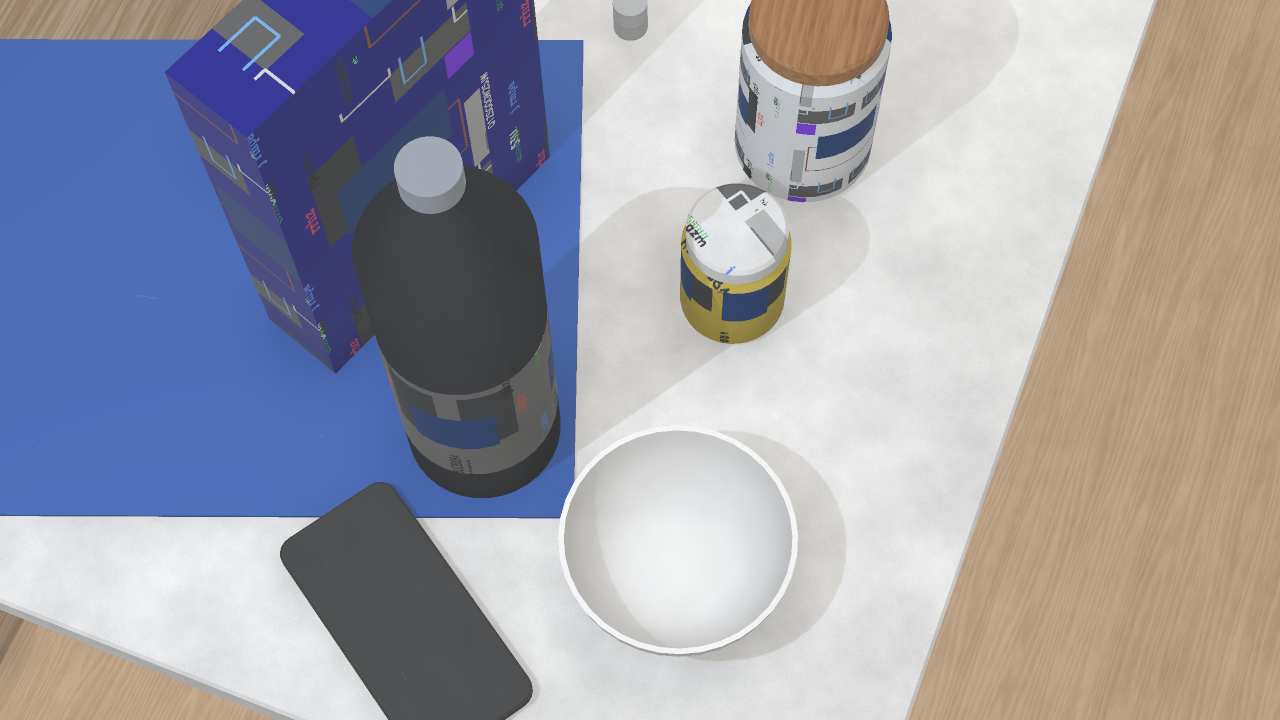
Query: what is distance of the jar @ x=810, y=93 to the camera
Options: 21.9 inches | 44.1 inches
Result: 44.1 inches
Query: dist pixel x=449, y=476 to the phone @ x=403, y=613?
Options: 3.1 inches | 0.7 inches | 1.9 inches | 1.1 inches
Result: 3.1 inches
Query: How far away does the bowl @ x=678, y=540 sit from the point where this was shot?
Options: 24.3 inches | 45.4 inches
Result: 45.4 inches
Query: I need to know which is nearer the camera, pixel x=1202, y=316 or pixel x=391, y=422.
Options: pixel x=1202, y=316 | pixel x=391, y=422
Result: pixel x=391, y=422
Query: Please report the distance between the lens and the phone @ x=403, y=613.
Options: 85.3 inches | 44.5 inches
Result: 44.5 inches
